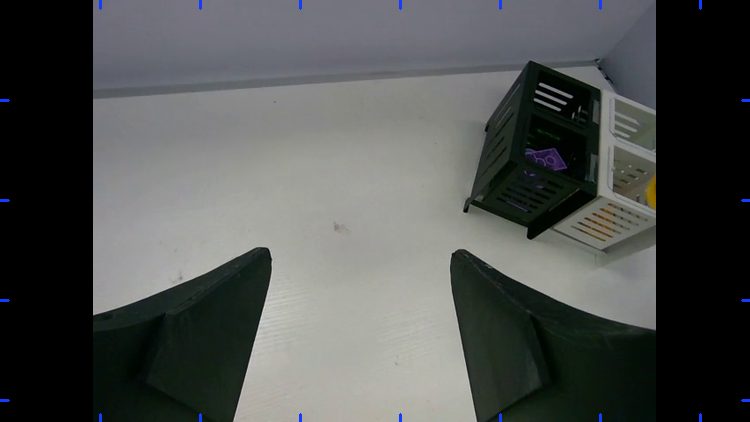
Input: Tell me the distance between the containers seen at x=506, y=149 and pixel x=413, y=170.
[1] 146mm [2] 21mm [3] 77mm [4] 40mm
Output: 1
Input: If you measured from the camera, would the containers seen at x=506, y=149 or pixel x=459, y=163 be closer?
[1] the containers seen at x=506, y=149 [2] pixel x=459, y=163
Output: 1
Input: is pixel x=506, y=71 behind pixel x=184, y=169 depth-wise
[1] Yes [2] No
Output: 1
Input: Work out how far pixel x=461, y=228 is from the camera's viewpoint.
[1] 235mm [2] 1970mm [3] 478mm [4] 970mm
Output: 3
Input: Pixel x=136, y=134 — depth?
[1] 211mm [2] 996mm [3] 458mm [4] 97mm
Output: 3
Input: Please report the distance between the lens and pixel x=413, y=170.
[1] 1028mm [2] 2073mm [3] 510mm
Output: 3
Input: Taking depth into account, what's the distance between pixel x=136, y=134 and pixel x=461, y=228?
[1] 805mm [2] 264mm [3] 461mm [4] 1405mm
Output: 3
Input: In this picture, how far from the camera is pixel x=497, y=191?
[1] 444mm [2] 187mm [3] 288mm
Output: 1
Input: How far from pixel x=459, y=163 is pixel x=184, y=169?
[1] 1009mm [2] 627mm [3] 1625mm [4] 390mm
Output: 4
